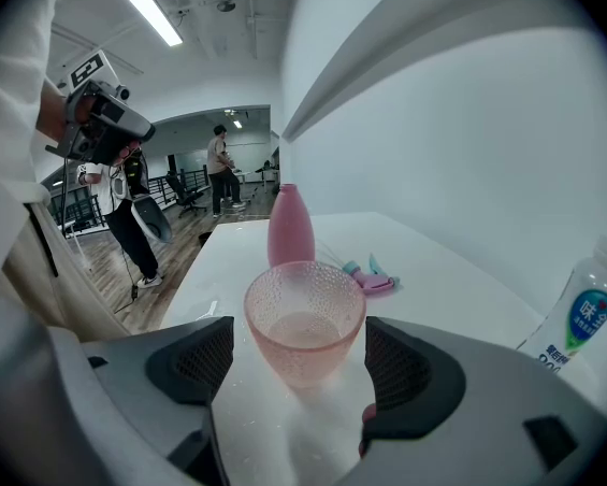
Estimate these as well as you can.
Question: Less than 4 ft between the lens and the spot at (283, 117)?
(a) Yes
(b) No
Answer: b

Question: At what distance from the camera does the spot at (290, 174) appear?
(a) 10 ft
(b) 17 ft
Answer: a

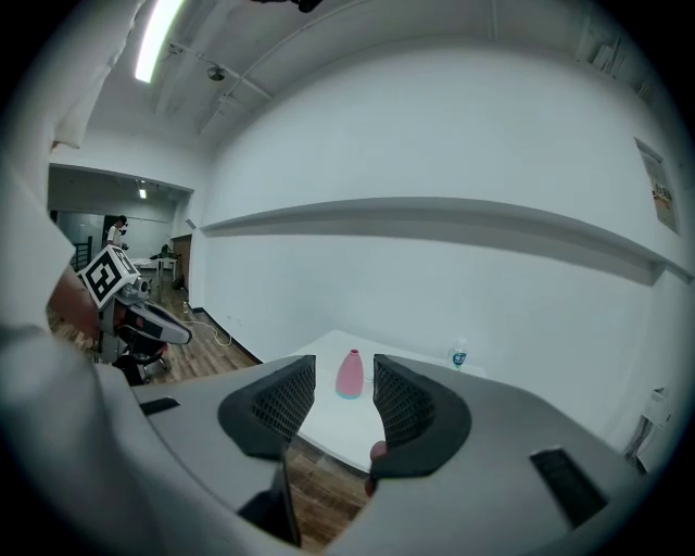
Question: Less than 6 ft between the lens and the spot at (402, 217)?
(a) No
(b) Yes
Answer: b

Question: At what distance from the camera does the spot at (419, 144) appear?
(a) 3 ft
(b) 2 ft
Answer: b

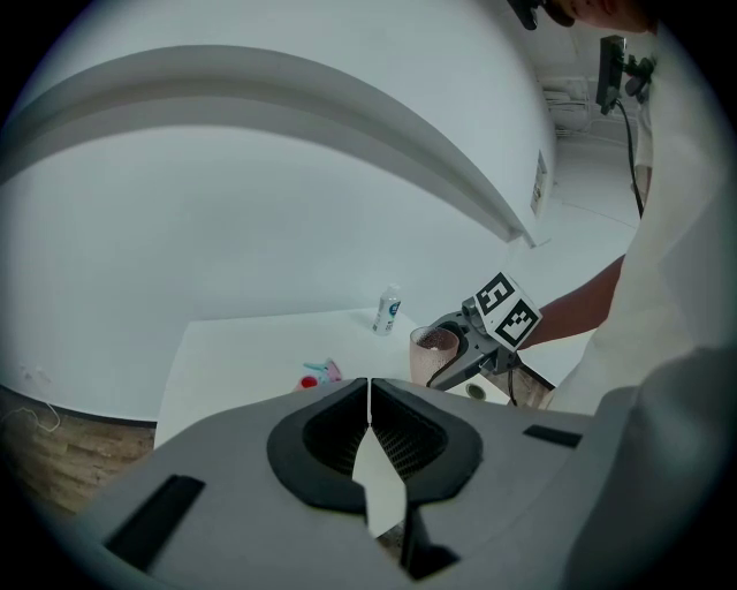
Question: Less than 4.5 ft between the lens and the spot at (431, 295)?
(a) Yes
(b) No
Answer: a

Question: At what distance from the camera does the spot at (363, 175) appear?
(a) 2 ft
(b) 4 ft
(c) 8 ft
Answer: a

